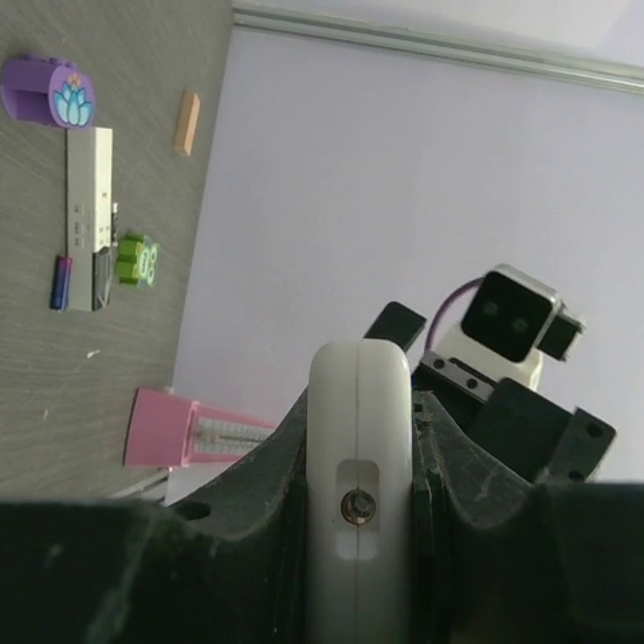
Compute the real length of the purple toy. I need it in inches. The physical length of the purple toy comes to roughly 2.4 inches.
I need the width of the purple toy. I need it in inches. Edge to edge, the purple toy spans 1.7 inches.
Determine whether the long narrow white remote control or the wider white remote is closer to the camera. The nearer to the camera, of the long narrow white remote control and the wider white remote, is the wider white remote.
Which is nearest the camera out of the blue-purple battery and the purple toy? Comparing the blue-purple battery with the purple toy, the nearer to the camera is the purple toy.
